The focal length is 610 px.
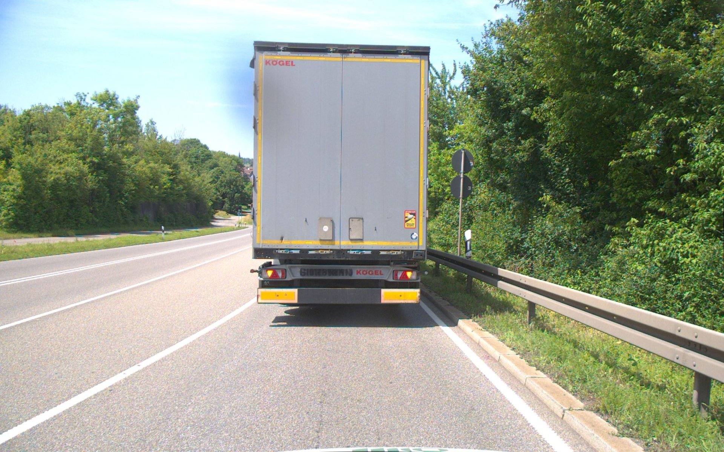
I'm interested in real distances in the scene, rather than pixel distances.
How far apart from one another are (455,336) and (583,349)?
6.88ft

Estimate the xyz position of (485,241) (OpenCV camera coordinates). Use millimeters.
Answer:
(3698, 568, 19224)

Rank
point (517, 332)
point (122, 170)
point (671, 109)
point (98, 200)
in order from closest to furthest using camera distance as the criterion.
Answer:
point (517, 332) → point (671, 109) → point (98, 200) → point (122, 170)

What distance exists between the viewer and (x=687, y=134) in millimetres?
9523

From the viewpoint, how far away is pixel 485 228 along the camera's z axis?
19.6m

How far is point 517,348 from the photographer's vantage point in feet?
23.0

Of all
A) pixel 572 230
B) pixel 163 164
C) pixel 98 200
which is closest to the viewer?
pixel 572 230

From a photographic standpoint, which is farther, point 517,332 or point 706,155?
point 706,155

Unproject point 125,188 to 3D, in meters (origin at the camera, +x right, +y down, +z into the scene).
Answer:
(-23.04, -3.02, 57.87)

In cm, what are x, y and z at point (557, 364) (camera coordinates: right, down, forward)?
(192, 138, 618)

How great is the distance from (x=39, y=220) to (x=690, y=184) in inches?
1757

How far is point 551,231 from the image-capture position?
14.9m

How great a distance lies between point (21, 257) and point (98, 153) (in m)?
32.5

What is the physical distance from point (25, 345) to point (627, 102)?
999cm

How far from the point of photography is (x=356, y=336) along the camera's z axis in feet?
27.4

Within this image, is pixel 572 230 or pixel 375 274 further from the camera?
pixel 572 230

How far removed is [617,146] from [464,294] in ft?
15.5

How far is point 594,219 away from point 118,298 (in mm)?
9773

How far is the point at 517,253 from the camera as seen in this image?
17117 mm

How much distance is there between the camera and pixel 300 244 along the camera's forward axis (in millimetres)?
8747

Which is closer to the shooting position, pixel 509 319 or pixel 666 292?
pixel 509 319

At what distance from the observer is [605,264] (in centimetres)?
1159

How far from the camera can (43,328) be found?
8537mm
